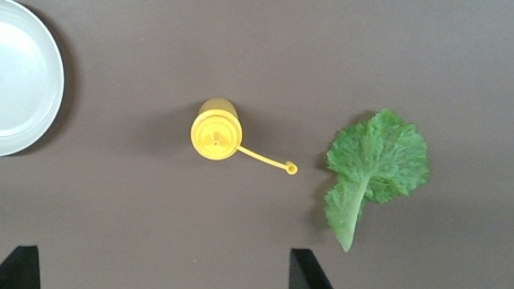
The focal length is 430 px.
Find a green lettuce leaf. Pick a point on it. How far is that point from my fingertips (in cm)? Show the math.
Where the fingertips would meet: pixel (168, 258), depth ≈ 16.4 cm
Green lettuce leaf: pixel (376, 155), depth ≈ 50.6 cm
Ahead = object depth - fingertip depth = 50.6 - 16.4 = 34.2 cm
Right of the fingertips ≈ 22.4 cm
Down from the fingertips ≈ 0.3 cm
Total distance = √(ahead² + right² + down²) = √(34.2² + 22.4² + 0.3²) = 40.9 cm
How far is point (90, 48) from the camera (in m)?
0.534
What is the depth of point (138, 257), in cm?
56.2
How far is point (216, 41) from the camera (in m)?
0.523
